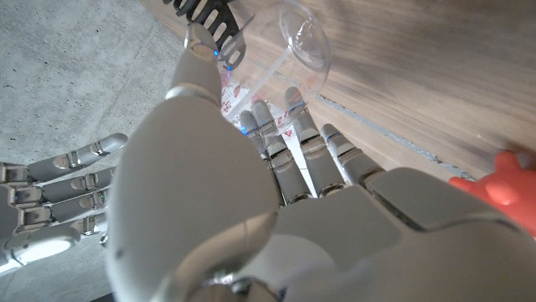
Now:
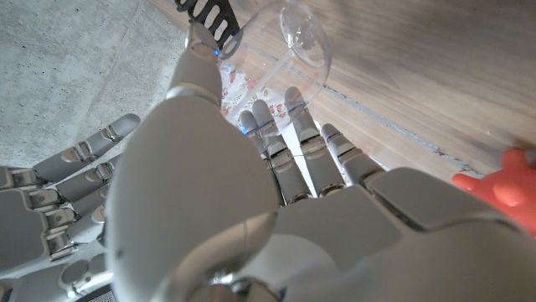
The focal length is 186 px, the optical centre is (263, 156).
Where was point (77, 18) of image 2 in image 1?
[96, 38]
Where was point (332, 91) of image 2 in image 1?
[332, 102]
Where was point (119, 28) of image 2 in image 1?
[133, 47]
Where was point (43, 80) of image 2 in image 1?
[60, 93]
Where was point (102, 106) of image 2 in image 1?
[112, 119]
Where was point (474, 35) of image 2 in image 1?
[452, 41]
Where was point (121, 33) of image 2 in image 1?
[135, 51]
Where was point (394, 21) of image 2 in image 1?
[382, 31]
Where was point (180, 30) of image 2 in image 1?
hidden
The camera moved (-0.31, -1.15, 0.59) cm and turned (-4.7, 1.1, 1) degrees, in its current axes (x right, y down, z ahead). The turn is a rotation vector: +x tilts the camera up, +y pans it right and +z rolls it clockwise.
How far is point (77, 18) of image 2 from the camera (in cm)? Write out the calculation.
Match in image 1: (96, 38)
Lens distortion: small, but non-square pixels can throw off triangulation
Depth by eye ≈ 54.7 cm
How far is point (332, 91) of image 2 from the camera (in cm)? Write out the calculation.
Match in image 1: (332, 102)
Lens distortion: small, but non-square pixels can throw off triangulation
Depth by eye ≈ 23.9 cm
